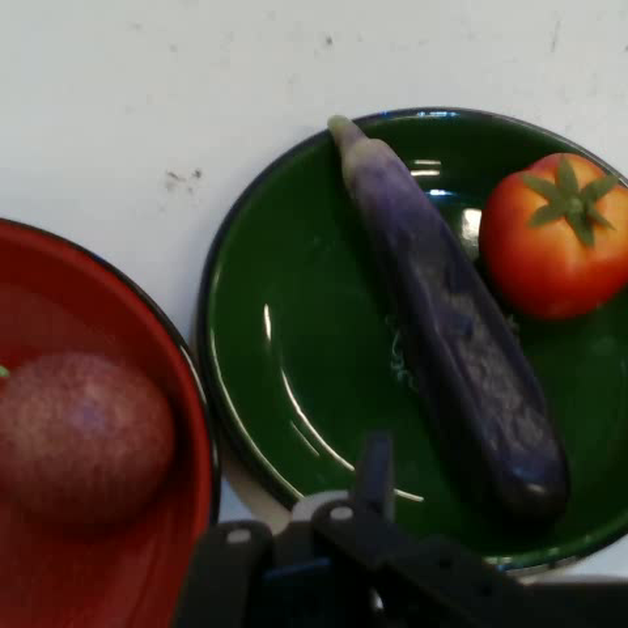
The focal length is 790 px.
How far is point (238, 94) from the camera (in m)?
0.428
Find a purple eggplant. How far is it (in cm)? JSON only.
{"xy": [453, 342], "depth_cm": 33.1}
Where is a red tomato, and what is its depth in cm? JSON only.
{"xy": [564, 236], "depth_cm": 33.5}
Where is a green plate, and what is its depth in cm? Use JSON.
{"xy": [315, 355], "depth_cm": 35.8}
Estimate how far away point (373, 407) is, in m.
0.350
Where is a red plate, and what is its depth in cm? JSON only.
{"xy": [77, 576], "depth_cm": 30.2}
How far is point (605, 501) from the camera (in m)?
0.326
